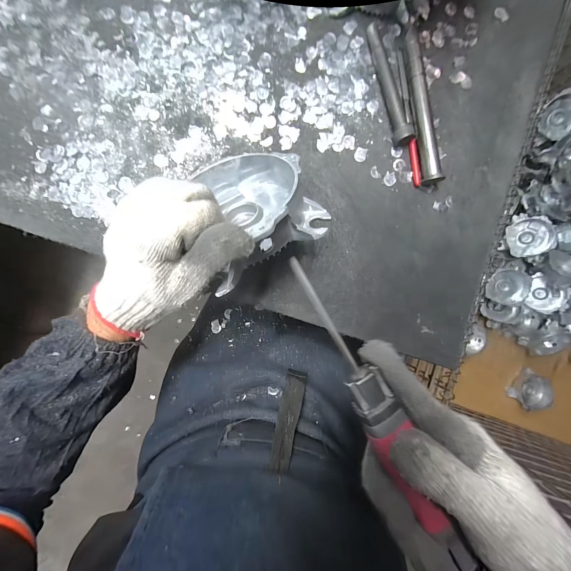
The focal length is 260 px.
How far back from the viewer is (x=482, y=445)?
0.17 meters

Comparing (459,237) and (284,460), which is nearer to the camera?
(284,460)

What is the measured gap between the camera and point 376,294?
0.32 metres

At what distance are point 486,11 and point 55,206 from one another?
1.947 ft

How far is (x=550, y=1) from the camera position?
1.135 ft

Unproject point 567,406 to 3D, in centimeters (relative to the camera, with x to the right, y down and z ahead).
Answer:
(126.3, 54.1, 116.1)

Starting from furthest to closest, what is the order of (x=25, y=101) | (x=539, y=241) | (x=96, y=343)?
(x=539, y=241)
(x=25, y=101)
(x=96, y=343)

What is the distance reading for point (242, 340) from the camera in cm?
37.4

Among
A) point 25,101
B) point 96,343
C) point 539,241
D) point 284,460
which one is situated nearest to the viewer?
point 96,343

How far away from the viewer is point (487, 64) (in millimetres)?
340

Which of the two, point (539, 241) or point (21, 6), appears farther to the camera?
point (539, 241)

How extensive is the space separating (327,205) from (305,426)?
0.27m

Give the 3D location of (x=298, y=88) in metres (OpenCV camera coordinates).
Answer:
(0.016, -0.245, 0.321)

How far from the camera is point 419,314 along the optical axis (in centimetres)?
32.1

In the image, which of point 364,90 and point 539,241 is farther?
point 539,241

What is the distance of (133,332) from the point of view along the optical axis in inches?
8.78

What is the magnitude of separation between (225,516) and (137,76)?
0.46m

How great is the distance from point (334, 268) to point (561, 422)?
5.286 feet

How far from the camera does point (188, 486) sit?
0.21 m

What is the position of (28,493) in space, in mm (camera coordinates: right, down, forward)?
(-227, 184, 228)

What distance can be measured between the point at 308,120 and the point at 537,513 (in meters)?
0.40

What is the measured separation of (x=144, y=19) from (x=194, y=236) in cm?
33.1

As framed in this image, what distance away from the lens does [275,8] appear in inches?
12.66
